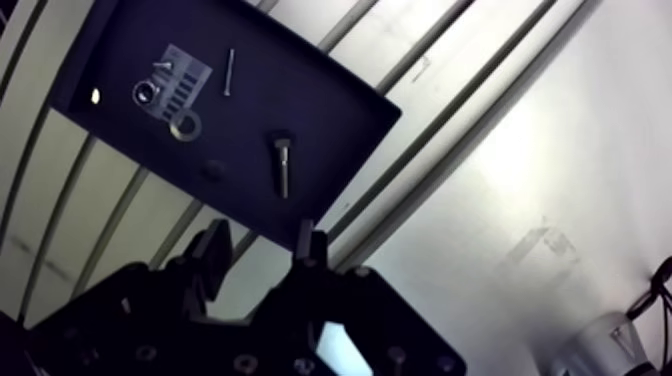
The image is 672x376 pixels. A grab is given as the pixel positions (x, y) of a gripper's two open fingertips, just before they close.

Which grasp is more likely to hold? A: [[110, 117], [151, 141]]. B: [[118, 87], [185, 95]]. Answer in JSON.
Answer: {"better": "B", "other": "misses"}

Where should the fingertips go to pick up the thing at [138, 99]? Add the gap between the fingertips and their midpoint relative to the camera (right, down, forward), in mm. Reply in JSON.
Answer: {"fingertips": [[141, 65], [160, 117]], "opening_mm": 39, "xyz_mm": [-125, -74, 236]}

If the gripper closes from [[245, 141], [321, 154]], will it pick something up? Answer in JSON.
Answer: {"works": true}

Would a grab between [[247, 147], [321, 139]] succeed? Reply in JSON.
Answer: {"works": true}

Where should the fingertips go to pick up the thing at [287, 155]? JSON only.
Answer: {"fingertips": [[244, 170], [328, 135]]}

